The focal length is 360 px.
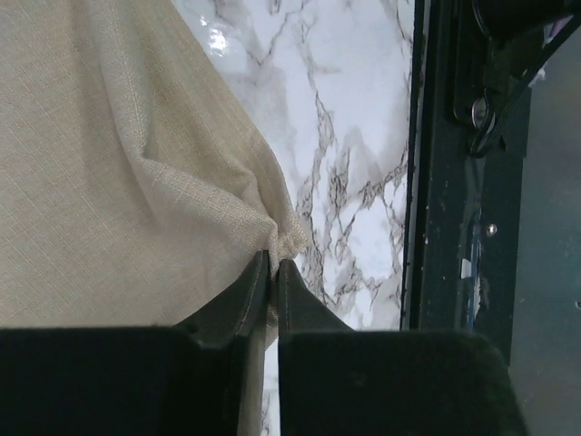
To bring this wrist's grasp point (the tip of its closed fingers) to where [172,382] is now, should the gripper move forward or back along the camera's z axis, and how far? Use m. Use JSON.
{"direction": "back", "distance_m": 0.106}

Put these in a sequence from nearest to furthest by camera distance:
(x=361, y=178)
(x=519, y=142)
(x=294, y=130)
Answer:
(x=294, y=130), (x=361, y=178), (x=519, y=142)

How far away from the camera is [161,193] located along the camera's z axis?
152 mm

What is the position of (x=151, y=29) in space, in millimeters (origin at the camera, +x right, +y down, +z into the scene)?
(-67, -92, 167)

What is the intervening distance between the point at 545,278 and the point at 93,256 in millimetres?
402

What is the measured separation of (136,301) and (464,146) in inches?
10.58

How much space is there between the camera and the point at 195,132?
17.7cm

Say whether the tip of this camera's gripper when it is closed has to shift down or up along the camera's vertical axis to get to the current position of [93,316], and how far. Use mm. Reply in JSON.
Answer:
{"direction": "down", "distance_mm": 24}

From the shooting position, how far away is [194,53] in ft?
0.587

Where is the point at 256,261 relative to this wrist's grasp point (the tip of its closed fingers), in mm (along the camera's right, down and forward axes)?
(-7, -4, -14)

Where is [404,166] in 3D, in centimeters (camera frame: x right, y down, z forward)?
(8.2, -4.1, 26.1)

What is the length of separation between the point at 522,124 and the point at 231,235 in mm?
313

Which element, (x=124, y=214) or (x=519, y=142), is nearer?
(x=124, y=214)

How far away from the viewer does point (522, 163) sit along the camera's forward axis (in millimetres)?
331

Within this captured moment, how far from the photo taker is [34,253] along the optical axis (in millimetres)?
149

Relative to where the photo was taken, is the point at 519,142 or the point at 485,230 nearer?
the point at 485,230

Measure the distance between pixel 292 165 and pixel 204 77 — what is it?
0.227 feet

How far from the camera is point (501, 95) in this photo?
11.74 inches

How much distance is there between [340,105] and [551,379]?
37.0 centimetres

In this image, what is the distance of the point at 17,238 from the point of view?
146 mm

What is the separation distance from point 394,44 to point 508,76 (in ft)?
0.413

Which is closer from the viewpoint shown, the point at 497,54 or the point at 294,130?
the point at 294,130

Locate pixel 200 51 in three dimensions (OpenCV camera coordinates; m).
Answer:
(-0.047, -0.087, 0.181)

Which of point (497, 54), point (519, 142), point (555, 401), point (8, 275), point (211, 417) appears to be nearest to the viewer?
point (211, 417)

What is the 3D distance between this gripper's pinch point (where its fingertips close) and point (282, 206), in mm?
38

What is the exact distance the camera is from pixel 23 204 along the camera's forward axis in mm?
147

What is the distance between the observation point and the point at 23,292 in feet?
0.482
